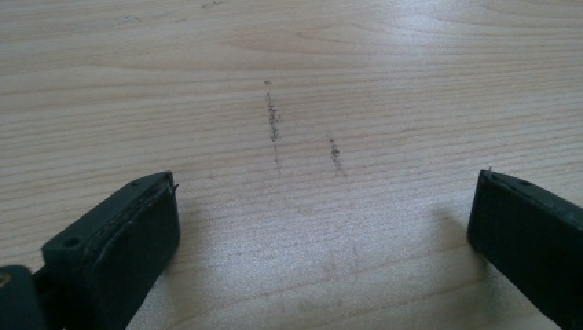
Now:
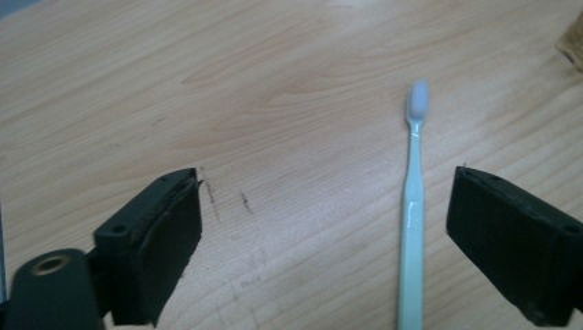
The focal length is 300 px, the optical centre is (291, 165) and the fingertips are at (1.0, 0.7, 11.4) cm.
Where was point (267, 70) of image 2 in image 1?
out of view
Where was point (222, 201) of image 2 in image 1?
[292, 141]
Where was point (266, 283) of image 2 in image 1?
[351, 317]
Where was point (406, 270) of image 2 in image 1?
out of view
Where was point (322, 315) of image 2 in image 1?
out of view
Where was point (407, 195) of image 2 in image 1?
out of view
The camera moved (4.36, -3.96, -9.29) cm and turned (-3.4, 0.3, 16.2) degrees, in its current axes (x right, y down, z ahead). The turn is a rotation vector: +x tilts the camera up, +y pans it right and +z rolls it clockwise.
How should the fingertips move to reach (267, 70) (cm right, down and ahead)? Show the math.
Match in image 1: out of view, so can't triangulate
Depth by eye ≈ 24.1 cm
Right of the camera = (x − centre x) × depth ÷ focal length = (267 − 291) × 24.1 ÷ 300 = -1.9 cm
Down from the camera = (y − centre y) × depth ÷ focal length = (70 − 165) × 24.1 ÷ 300 = -7.6 cm
From the fingertips = (right, down, depth) − fingertips = (-1.9, -7.6, 24.1) − (1.0, 0.7, 11.4) = (-2.9, -8.3, 12.7) cm
Would closing now pinch that exact spot? no
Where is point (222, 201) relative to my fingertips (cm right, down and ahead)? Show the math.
Match in image 1: (292, 141)
Lens distortion: small
With the camera's turn undone = (292, 141) rotated by (3.4, -0.3, -16.2) degrees = (281, 124)
Shift in y = 124 − 201 = -77 px
Pixels from centre = 124 − 165 = -41 px
Depth = (focal length × move down − pixels from centre × move ahead) ÷ shift = (300 × (-3.96) − (-41) × (-9.29)) ÷ (-77) = (-1188 − 380.89) ÷ (-77) = -1568.89 ÷ (-77) = 20.4 cm
Right of the camera = (x − centre x) × depth ÷ focal length = (222 − 291) × 20.4 ÷ 300 = -4.7 cm
Down from the camera = (y − centre y) × depth ÷ focal length = (201 − 165) × 20.4 ÷ 300 = 2.4 cm
From the fingertips = (right, down, depth) − fingertips = (-4.7, 2.4, 20.4) − (1.0, 0.7, 11.4) = (-5.7, 1.7, 9.0) cm
Would closing now pinch that exact spot? no
